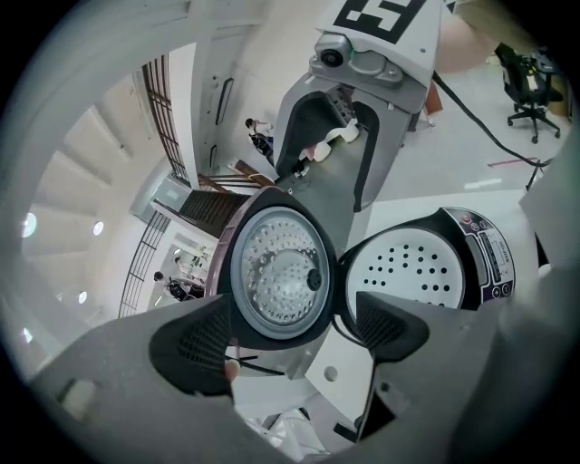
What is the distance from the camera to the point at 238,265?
0.530 feet

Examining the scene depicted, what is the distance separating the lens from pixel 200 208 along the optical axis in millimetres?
3707

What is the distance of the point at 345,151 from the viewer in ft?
6.70

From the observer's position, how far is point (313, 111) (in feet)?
0.38

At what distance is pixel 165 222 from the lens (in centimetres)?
341.8

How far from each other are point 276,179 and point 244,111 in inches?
86.07

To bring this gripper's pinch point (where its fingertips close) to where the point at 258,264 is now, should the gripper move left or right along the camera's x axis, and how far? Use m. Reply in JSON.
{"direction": "left", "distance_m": 0.056}

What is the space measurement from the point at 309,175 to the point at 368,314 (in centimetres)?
289.1

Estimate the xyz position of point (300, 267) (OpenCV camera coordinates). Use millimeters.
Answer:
(18, 77, 261)

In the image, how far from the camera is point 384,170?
0.09 metres

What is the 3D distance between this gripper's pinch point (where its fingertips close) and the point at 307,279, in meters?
0.16

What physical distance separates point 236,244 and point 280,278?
0.10 m

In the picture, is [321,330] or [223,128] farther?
[223,128]

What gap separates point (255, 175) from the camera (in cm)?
254.1

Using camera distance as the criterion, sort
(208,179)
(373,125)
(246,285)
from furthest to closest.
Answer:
(208,179)
(246,285)
(373,125)

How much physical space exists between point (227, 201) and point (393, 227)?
3909mm

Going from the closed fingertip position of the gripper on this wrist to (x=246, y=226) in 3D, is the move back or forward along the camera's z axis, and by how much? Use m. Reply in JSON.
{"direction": "forward", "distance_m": 0.067}

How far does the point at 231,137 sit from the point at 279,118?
396.0 cm

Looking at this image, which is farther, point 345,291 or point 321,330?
point 345,291

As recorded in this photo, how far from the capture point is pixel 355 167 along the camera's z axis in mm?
1652

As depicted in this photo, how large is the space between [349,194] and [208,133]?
3449 millimetres

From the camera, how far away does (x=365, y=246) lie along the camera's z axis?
30.2 centimetres

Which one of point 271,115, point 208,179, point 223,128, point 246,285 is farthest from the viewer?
point 208,179

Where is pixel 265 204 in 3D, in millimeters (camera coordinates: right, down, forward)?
(-42, -38, 210)

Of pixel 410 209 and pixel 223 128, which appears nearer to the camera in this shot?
pixel 410 209

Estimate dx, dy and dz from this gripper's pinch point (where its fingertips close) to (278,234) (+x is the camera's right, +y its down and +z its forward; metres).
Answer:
(-0.030, -0.043, 0.125)

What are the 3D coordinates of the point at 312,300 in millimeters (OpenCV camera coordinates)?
(41, 144, 252)
